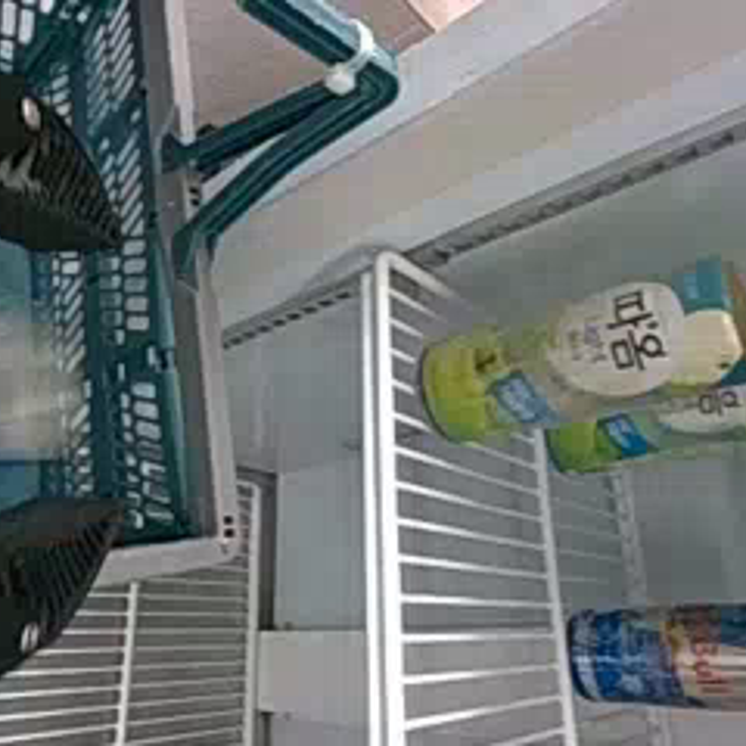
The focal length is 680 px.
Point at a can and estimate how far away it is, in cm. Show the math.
Pixel: (707, 657)
Edge pixels: (710, 607), (710, 707)
Span in pixels = 707 - 607 = 100 px
Physical span: about 5.0 cm
Depth = focal length * physical span / span in pixels = 680 * 5.0 / 100 = 34.0 cm
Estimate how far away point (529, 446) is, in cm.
46.7
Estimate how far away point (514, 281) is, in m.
0.403
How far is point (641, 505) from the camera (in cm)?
55.5
